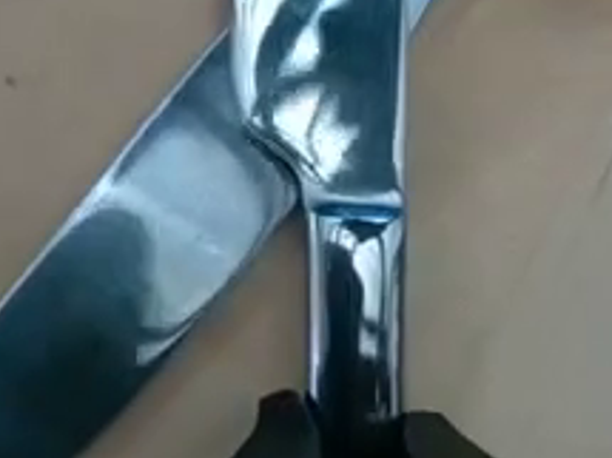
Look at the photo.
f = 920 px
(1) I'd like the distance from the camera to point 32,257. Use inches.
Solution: 3.5 in
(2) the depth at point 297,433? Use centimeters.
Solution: 9.6 cm
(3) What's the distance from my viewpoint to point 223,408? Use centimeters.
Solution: 9.6 cm
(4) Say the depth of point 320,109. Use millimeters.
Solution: 99 mm
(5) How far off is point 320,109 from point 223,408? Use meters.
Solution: 0.033 m
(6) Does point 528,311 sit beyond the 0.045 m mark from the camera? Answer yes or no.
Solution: yes
